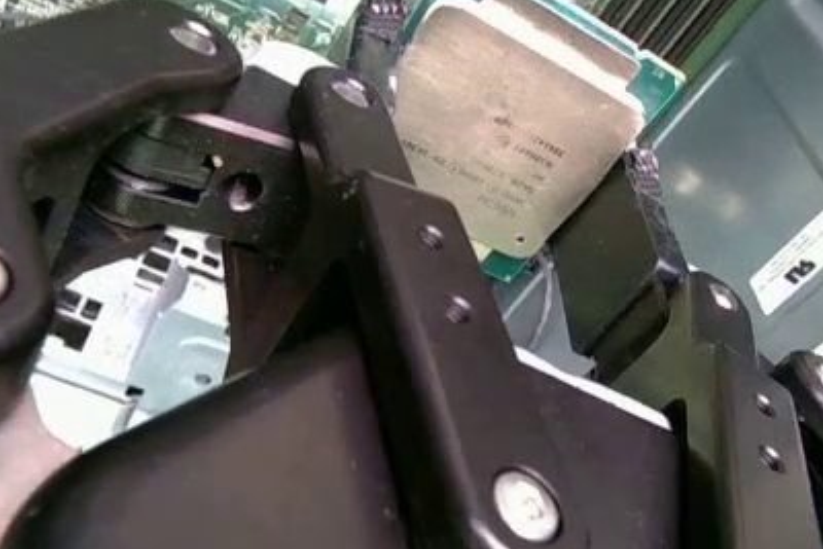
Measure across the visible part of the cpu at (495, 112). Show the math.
Real size ≈ 4.4 cm
Endpoints: (402, 50), (600, 182)
Size in pixels = √((600 − 402)² + (182 − 50)²) = 238 px
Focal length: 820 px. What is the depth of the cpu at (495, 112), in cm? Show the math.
Depth = focal length × real size ÷ size in pixels = 820 × 4.4 ÷ 238 = 15.2 cm
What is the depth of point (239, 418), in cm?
7.1
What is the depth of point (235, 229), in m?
0.111
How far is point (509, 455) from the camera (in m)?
0.071
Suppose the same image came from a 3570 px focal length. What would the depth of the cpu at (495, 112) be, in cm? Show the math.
Depth = focal length × real size ÷ size in pixels = 3570 × 4.4 ÷ 238 = 66.0 cm
